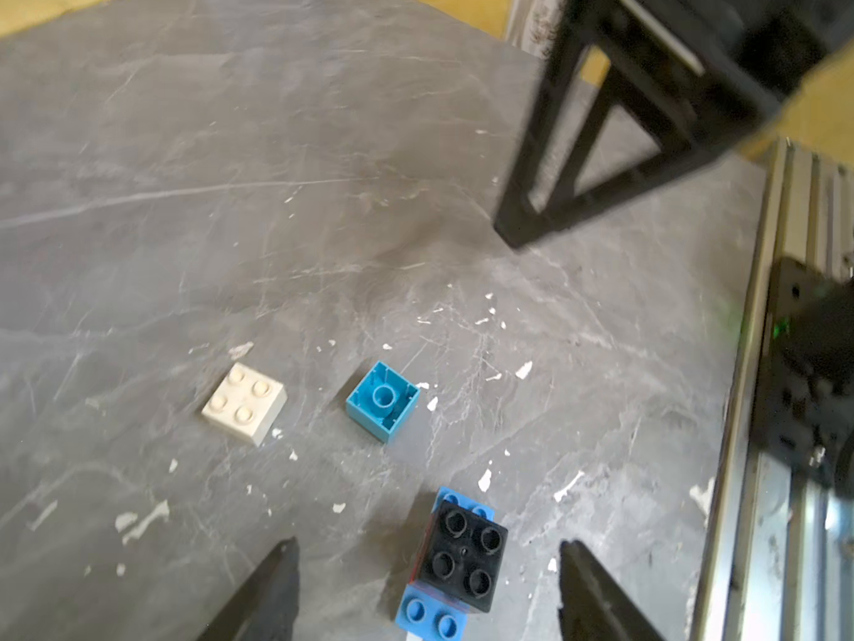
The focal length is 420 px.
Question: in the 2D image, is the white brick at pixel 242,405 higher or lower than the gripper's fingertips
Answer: The white brick at pixel 242,405 is higher in the 2D image.

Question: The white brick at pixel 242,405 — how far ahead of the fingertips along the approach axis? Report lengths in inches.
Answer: 5.0 inches.

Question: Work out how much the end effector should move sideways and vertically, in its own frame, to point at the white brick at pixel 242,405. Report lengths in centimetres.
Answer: The in-plane displacement from the gripper axis to the white brick at pixel 242,405 amounts to 9.9 centimetres left and 5.4 centimetres down.

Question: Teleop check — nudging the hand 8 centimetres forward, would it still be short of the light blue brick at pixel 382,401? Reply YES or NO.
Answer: YES

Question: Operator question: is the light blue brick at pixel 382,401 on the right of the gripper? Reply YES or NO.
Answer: NO

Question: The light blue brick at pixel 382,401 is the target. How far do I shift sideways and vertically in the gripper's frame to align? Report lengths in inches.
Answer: Move the gripper 0.9 inches left and 2.5 inches down.

